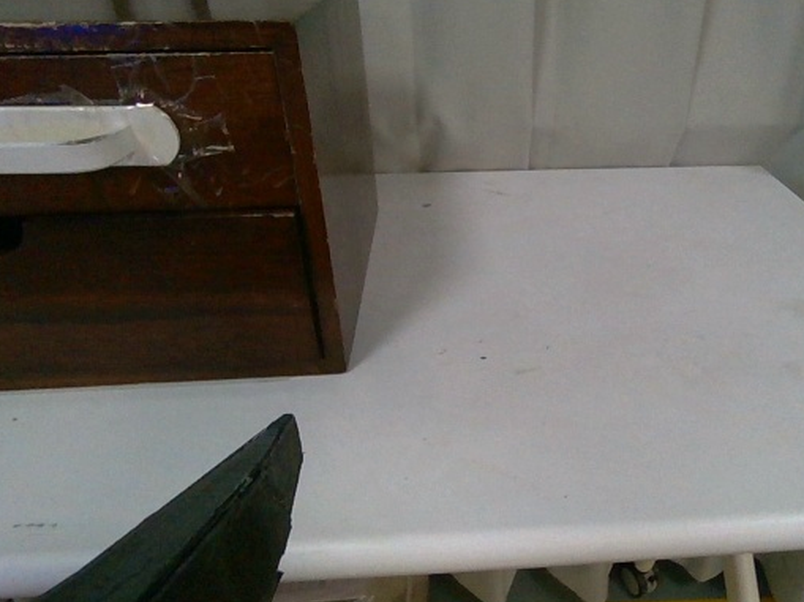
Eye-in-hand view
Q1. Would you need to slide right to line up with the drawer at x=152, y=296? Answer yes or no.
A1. No

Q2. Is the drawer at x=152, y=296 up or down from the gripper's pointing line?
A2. Down

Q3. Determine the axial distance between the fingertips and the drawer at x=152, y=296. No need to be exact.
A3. 23 centimetres

